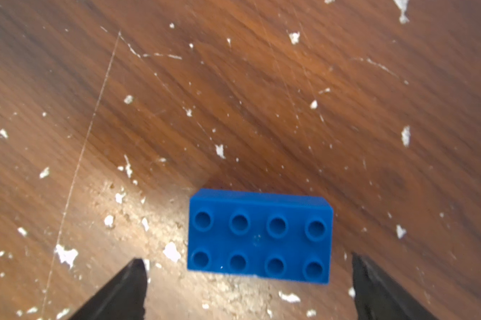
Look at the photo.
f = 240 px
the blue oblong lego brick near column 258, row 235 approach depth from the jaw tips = 1.2cm
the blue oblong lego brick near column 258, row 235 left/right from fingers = right by 0.6cm
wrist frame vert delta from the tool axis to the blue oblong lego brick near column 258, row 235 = up by 0.7cm
